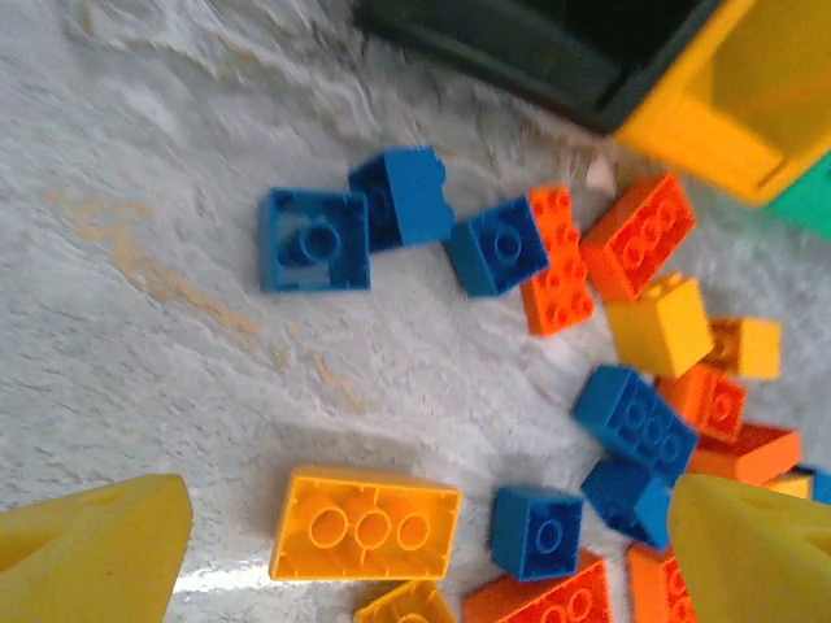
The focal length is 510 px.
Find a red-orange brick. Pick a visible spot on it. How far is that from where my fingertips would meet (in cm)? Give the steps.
Where the fingertips would meet: at (428, 503), depth: about 9.3 cm
Red-orange brick: at (636, 235), depth: about 23.9 cm
Ahead = object depth - fingertip depth = 23.9 - 9.3 = 14.6 cm
Right of the fingertips: about 10.0 cm
Down from the fingertips: about -7.1 cm
Distance = sqrt(ahead^2 + right^2 + down^2) = sqrt(14.6^2 + 10.0^2 + (-7.1)^2) = 19.1 cm
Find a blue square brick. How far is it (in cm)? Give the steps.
Pixel: (536, 528)
Edges: (490, 530), (579, 539)
Size in the image = sqrt((579 - 490)^2 + (539 - 530)^2) = 89 px
Real size: about 3.8 cm
Distance from the camera = focal length * real size / size in the image = 510 * 3.8 / 89 = 21.8 cm
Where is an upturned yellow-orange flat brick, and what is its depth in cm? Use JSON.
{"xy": [366, 526], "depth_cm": 17.4}
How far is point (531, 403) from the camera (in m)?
0.232
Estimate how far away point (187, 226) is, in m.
0.161
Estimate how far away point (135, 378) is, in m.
0.154
